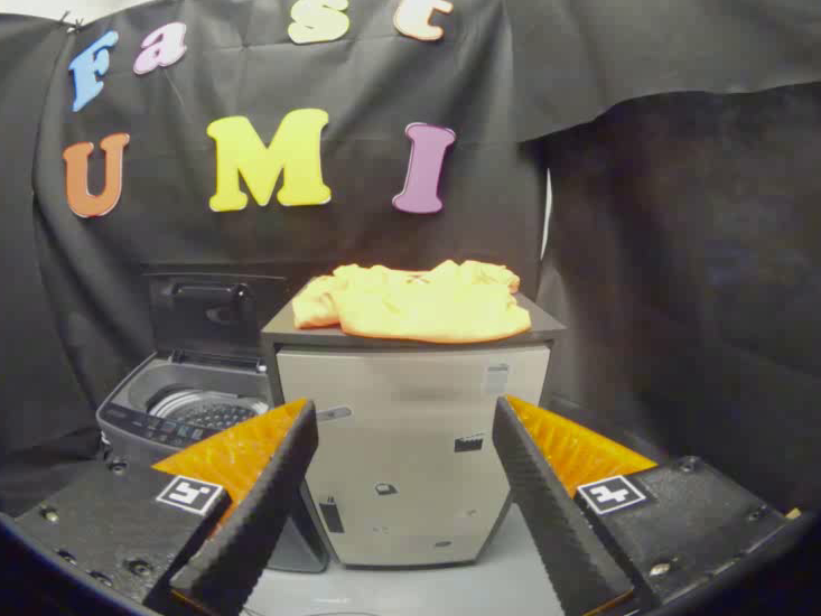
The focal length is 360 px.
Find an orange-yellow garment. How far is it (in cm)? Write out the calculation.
Pixel: (417, 299)
Endpoints: (289, 302), (519, 302)
Span in pixels = 519 - 289 = 230 px
Physical span ≈ 30.5 cm
Depth = focal length · physical span / span in pixels = 360 · 30.5 / 230 = 47.7 cm
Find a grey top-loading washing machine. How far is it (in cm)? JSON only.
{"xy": [176, 409], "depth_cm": 57.9}
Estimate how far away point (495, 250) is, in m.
1.023
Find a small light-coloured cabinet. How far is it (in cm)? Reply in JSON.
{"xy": [412, 460], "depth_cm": 40.8}
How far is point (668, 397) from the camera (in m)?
0.569
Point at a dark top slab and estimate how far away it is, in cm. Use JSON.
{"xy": [535, 330], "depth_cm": 40.7}
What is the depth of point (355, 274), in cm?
57.6
